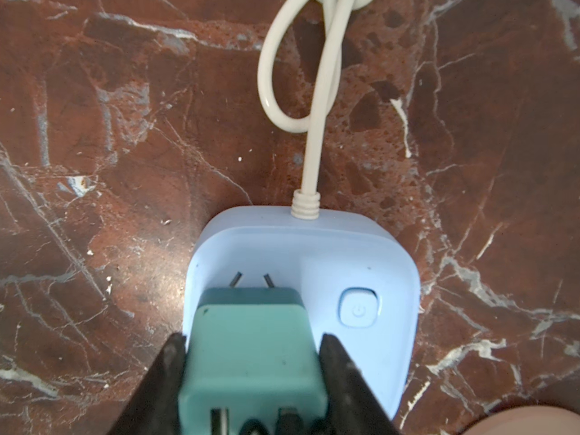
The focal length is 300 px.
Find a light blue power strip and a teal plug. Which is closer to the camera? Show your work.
Light blue power strip: at (356, 258), depth ≈ 12.1 cm
Teal plug: at (251, 365), depth ≈ 8.4 cm
Compare the depths: 8.4 < 12.1
Closer to the camera: teal plug
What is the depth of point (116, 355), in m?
0.165
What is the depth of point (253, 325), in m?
0.098
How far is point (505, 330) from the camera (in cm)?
16.2
